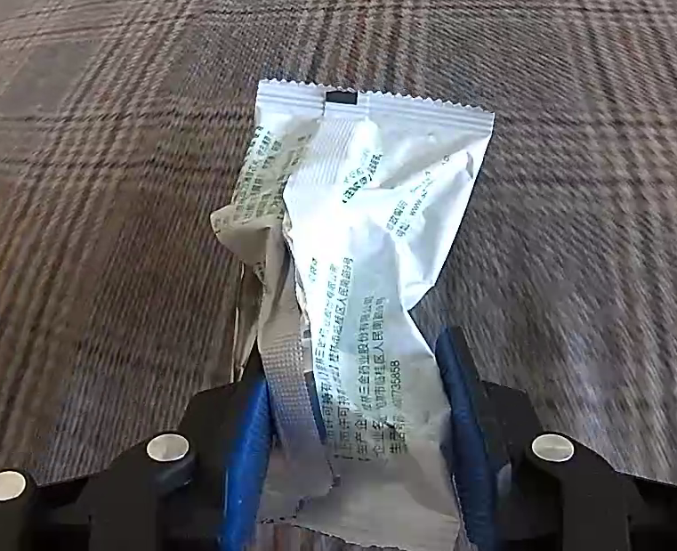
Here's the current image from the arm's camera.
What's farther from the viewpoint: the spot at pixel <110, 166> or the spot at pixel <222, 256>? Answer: spot at pixel <110, 166>
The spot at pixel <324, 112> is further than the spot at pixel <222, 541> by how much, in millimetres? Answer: 76
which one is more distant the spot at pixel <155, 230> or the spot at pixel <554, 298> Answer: spot at pixel <155, 230>
